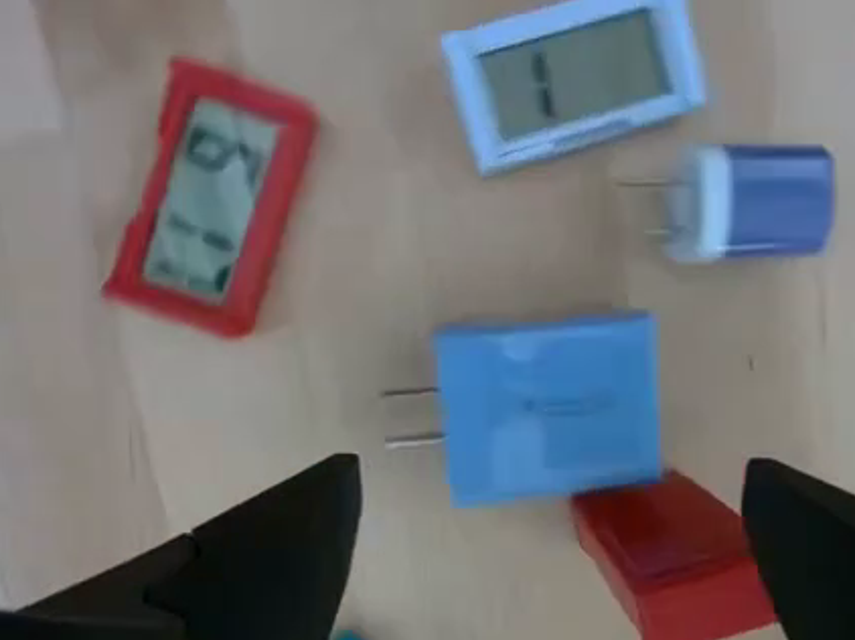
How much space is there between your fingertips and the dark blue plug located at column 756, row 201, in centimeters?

9.5 centimeters

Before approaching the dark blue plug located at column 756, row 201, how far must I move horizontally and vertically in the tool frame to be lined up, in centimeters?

5.5 centimeters right and 4.0 centimeters up

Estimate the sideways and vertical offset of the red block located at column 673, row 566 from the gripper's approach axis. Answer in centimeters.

3.0 centimeters right and 3.3 centimeters down

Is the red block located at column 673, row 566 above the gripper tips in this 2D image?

no

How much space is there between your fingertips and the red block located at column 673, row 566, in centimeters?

5.1 centimeters

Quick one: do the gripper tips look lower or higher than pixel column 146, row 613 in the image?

higher

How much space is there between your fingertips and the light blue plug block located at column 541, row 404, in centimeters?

5.3 centimeters

